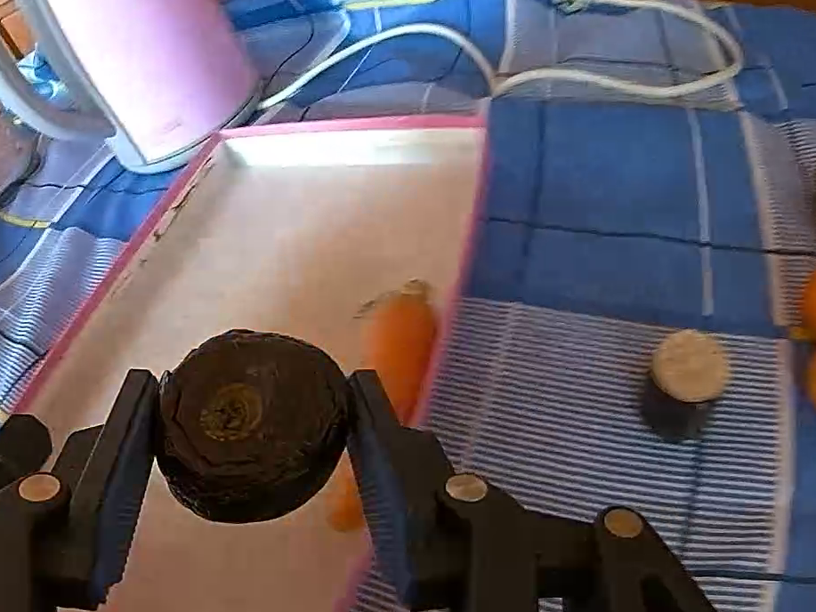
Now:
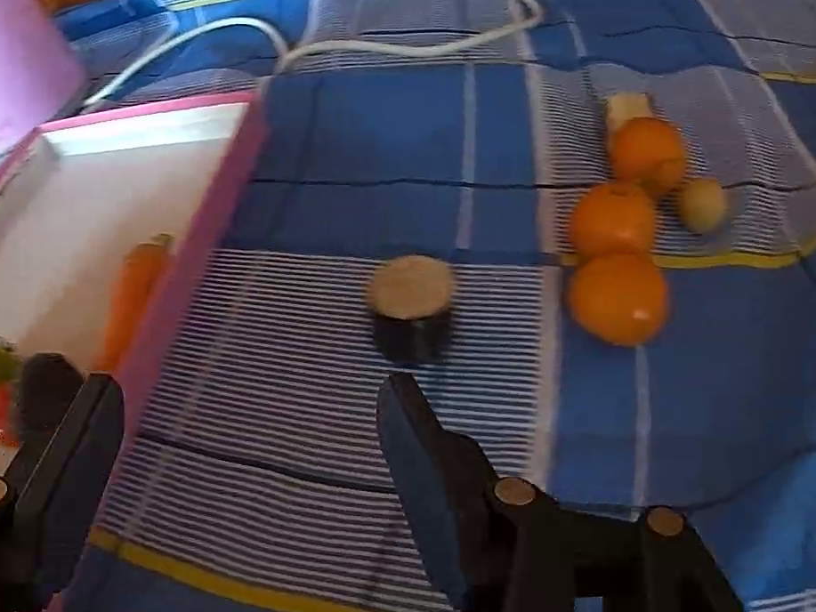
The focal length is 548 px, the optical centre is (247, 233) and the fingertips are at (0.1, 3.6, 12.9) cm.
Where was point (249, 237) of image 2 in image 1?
[493, 283]
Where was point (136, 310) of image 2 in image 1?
[415, 369]
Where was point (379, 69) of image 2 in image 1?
[602, 104]
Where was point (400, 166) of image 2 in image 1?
[637, 218]
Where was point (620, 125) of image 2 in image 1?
out of view
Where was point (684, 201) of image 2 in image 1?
out of view
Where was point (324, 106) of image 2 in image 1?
[551, 141]
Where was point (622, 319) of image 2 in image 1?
out of view
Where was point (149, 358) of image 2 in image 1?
[419, 425]
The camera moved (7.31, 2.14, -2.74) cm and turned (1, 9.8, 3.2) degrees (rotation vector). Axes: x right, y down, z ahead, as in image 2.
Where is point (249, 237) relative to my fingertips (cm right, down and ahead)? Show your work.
Match in image 1: (493, 283)
Lens distortion: too large to triangulate
Depth by eye ≈ 27.8 cm
Right of the camera = (x - centre x) * depth / focal length = (249 - 247) * 27.8 / 548 = 0.1 cm
Down from the camera = (y - centre y) * depth / focal length = (237 - 233) * 27.8 / 548 = 0.2 cm
From the fingertips = (right, down, depth) - fingertips = (0.1, 0.2, 27.8) - (0.1, 3.6, 12.9) = (0.0, -3.4, 14.9) cm
Between the fingers? no
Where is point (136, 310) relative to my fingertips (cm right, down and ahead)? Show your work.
Match in image 1: (415, 369)
Lens distortion: small
Corrected for the turn = (415, 369) rotated by (-1, -9.8, -3.2) degrees = (324, 367)
Shift in x = 324 - 136 = 188 px
Pixels from centre = 324 - 247 = 77 px
Depth = (focal length * move right - pixels from centre * move ahead) / shift = (548 * 7.31 - 77 * (-2.74)) / 188 = (4005.88 - (-210.98)) / 188 = 4216.86 / 188 = 22.4 cm
Right of the camera = (x - centre x) * depth / focal length = (136 - 247) * 22.4 / 548 = -4.5 cm
Down from the camera = (y - centre y) * depth / focal length = (310 - 233) * 22.4 / 548 = 3.1 cm
From the fingertips = (right, down, depth) - fingertips = (-4.5, 3.1, 22.4) - (0.1, 3.6, 12.9) = (-4.6, -0.5, 9.5) cm
Between the fingers? no
